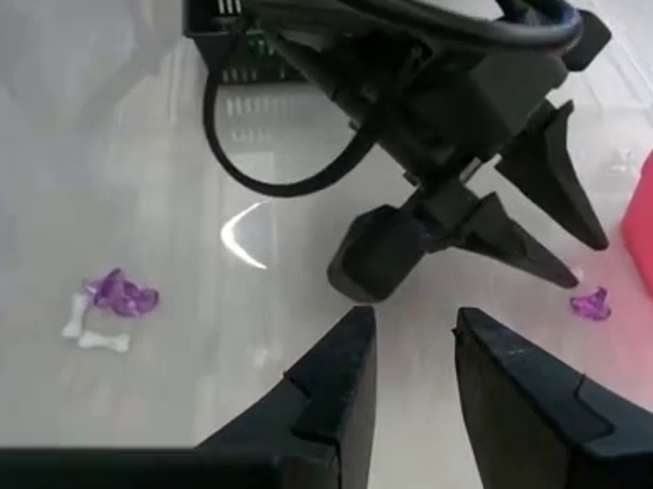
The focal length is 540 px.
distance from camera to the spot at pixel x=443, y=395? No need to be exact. 11 inches, roughly.
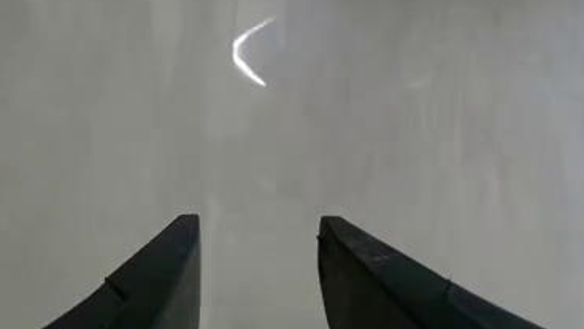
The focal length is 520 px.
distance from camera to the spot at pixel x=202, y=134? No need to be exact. 8 inches, roughly.
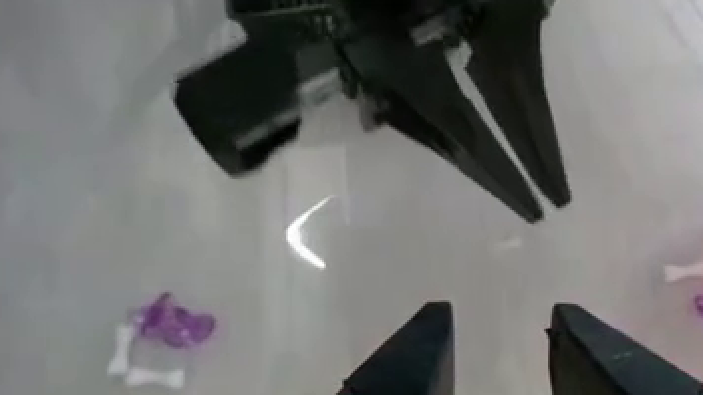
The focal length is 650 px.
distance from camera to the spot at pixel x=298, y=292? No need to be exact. 13 inches, roughly.
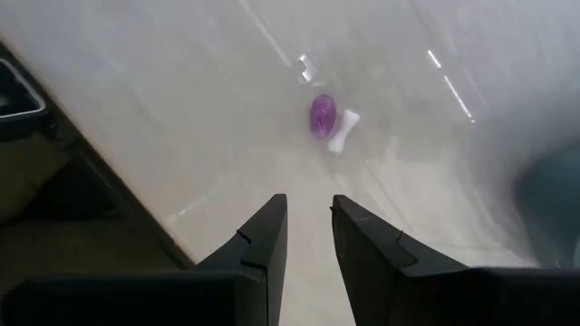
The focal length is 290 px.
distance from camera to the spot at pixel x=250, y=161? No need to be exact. 7 inches, roughly.
